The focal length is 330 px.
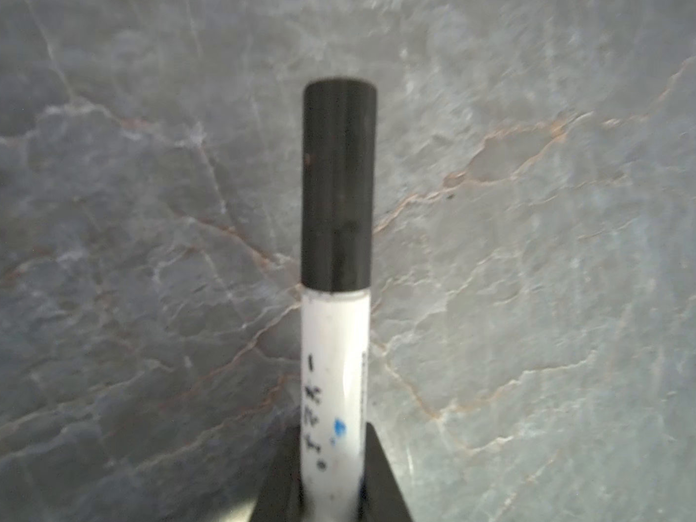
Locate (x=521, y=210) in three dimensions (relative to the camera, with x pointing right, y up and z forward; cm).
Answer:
(7.1, 1.9, 14.3)

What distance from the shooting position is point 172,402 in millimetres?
83

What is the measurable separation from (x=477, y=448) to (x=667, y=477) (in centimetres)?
16.3

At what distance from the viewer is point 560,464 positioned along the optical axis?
0.161 meters

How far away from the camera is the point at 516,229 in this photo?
0.142m

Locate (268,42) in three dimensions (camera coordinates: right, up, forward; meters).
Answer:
(-0.023, 0.058, 0.092)

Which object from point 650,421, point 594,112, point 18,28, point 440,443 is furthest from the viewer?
point 650,421

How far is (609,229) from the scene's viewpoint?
17.4 centimetres

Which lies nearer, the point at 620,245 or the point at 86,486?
the point at 86,486

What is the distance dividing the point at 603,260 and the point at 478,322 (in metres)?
0.087

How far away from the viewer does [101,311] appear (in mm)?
75

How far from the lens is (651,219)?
19.4cm

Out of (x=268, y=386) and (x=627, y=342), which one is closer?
(x=268, y=386)

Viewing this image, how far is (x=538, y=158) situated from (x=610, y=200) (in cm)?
5.7

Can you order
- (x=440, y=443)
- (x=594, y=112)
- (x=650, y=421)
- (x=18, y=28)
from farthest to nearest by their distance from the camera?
(x=650, y=421), (x=594, y=112), (x=440, y=443), (x=18, y=28)

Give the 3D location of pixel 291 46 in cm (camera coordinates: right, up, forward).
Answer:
(-1.7, 5.8, 9.5)

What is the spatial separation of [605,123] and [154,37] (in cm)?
19.6

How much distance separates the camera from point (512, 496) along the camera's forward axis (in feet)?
0.479

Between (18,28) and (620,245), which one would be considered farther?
(620,245)

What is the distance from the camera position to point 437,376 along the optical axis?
124 millimetres

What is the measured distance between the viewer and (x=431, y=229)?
0.121 metres

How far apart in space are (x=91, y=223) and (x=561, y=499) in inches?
8.37

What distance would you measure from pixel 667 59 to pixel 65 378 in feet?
0.987
